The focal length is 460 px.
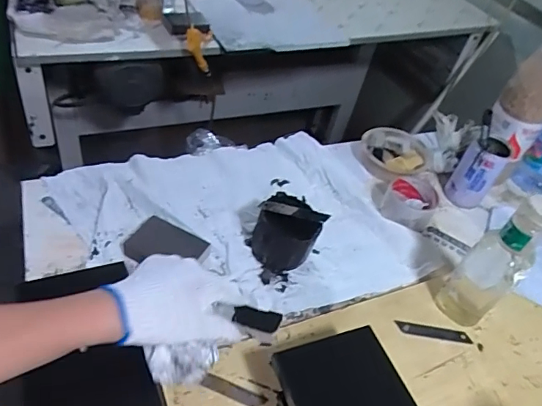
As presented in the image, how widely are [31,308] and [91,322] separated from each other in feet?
0.171

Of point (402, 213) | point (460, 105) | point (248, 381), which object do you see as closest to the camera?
point (248, 381)

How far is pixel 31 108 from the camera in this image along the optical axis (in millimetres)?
1045

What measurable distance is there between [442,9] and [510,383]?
1195 mm

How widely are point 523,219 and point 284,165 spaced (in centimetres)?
40.0

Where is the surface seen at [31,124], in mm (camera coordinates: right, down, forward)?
(-582, -191, 1073)

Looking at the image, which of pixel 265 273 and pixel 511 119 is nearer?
pixel 265 273

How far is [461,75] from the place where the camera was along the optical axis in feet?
5.059

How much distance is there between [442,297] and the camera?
2.133 feet

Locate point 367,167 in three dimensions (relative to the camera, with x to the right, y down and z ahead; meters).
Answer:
(0.182, -0.068, 0.882)

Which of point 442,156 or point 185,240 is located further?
point 442,156

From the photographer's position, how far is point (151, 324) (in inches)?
15.46

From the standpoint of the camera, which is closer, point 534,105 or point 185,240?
point 185,240

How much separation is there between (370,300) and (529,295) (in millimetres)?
250

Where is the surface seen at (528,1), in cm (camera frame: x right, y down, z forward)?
(70.4, -55.4, 130.1)

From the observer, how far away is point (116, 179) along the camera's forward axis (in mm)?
715

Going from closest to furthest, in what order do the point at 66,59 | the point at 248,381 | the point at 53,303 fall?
the point at 53,303
the point at 248,381
the point at 66,59

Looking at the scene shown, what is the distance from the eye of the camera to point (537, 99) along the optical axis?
77.5cm

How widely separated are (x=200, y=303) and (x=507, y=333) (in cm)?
44.8

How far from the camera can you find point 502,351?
61.6 centimetres

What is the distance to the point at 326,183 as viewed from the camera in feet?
2.693

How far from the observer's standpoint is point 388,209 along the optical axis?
77.5cm

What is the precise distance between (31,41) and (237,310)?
0.880 metres
